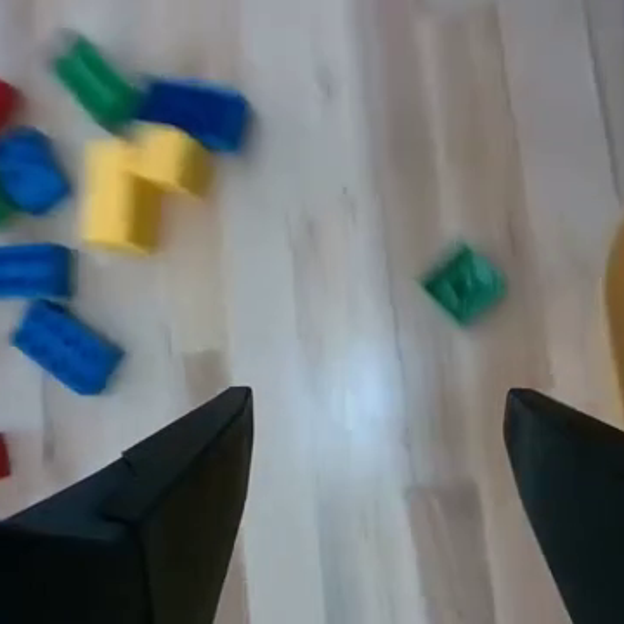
The blue block at [56, 340] less wide than 2 cm?
no

What's the camera's distance to the blue block at [56, 340]?
Its depth is about 33.2 cm.

